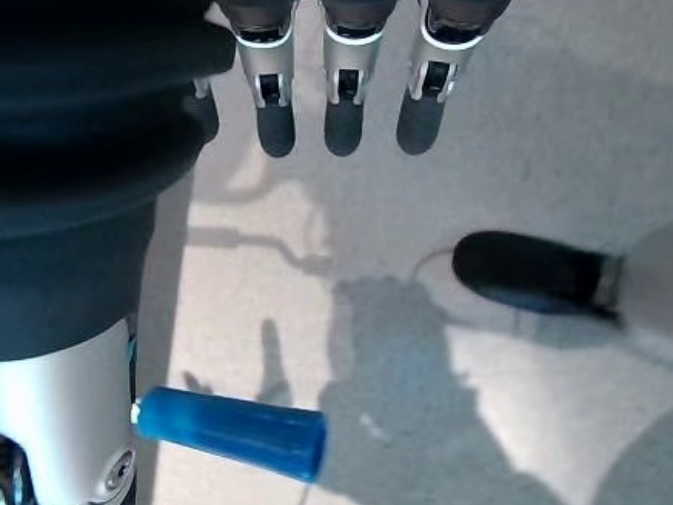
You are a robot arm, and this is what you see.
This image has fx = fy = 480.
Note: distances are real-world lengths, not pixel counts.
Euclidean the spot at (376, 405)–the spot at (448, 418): 8 cm
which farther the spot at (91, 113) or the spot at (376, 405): the spot at (376, 405)
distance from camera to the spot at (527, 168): 56 cm
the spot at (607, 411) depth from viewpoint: 54 cm
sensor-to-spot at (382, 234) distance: 57 cm
